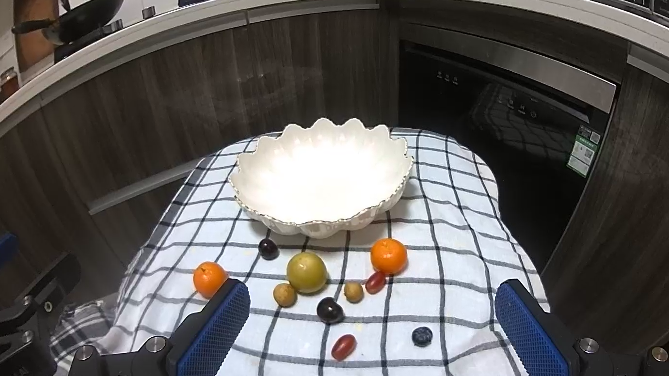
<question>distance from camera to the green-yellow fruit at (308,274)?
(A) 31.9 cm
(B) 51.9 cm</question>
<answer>A</answer>
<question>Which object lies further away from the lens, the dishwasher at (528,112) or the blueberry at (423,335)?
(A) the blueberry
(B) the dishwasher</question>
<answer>B</answer>
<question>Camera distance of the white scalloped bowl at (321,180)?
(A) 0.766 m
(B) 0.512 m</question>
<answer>B</answer>
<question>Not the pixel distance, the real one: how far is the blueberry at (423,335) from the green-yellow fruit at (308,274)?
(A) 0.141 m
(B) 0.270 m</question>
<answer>A</answer>
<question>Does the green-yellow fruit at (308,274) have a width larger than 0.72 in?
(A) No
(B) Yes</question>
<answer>B</answer>
